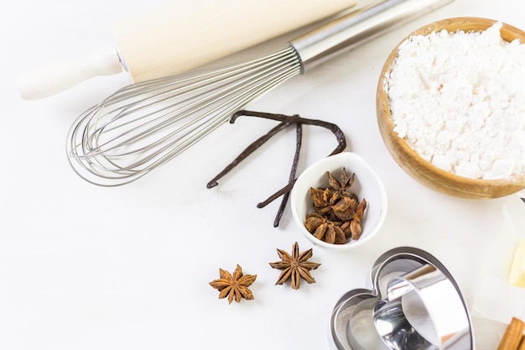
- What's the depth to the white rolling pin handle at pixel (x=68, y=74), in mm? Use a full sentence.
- The distance between the lens and the white rolling pin handle at pixel (x=68, y=74) is 562 mm.
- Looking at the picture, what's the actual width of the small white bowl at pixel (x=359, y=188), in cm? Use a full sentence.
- The width of the small white bowl at pixel (x=359, y=188) is 6.1 cm.
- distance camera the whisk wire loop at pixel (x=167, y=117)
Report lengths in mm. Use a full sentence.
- Seen from the camera, the whisk wire loop at pixel (x=167, y=117) lies at a depth of 597 mm.
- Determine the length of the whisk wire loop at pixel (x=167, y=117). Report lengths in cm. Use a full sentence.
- The span of the whisk wire loop at pixel (x=167, y=117) along its longest direction is 17.5 cm.
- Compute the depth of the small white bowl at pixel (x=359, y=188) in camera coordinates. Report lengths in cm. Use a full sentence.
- In camera coordinates, the small white bowl at pixel (x=359, y=188) has a depth of 55.6 cm.
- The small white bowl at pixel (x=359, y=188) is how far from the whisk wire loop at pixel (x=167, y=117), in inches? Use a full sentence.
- A string stretched from the whisk wire loop at pixel (x=167, y=117) to the small white bowl at pixel (x=359, y=188) would measure 5.8 in.
